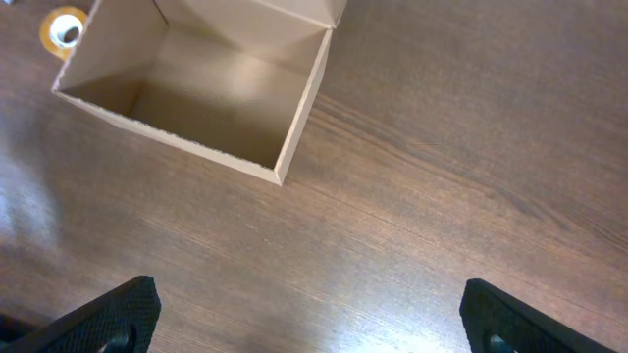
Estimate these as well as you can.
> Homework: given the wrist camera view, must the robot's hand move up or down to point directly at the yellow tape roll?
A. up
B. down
A
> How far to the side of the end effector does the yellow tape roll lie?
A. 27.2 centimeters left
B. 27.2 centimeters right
A
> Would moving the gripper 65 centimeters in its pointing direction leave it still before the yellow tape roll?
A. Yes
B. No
B
